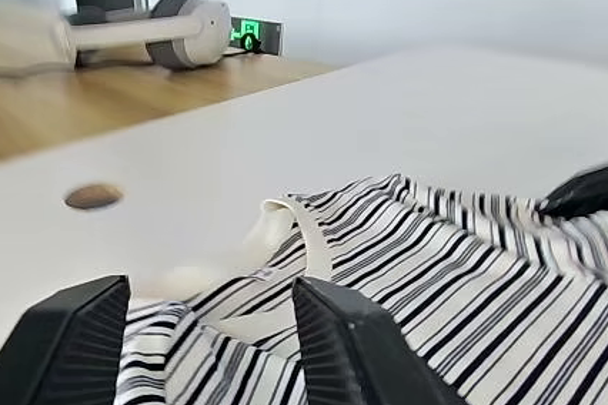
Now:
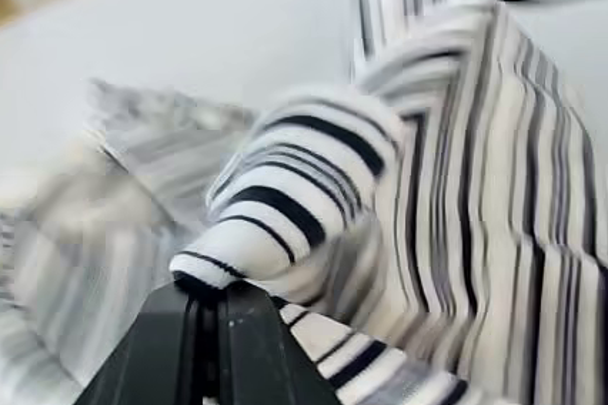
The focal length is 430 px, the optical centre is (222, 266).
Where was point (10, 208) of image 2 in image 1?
[181, 299]
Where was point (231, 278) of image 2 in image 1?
moved
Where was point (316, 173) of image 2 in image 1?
moved
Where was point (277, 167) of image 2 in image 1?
moved
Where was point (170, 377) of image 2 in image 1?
on the gripper
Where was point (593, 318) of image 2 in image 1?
out of view
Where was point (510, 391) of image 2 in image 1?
out of view
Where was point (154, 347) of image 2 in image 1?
on the gripper
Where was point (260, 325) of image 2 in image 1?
on the gripper
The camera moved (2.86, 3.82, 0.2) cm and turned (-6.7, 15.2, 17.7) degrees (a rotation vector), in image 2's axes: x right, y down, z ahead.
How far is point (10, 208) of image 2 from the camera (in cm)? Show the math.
Match in image 1: (181, 299)
Lens distortion: small
Corrected for the turn = (181, 299) rotated by (6.7, -15.2, -17.7) degrees = (67, 279)
Shift in y = 279 - 208 = 71 px
Pixels from centre = 279 - 266 = 13 px
Depth = (focal length * move down - pixels from centre * move ahead) / shift = (430 * 3.82 - 13 * 0.2) / 71 = (1642.6 - 2.6) / 71 = 1640 / 71 = 23.1 cm
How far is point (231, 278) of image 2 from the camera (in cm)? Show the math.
Match in image 1: it moved, so can't triangulate
Depth: about 8.3 cm
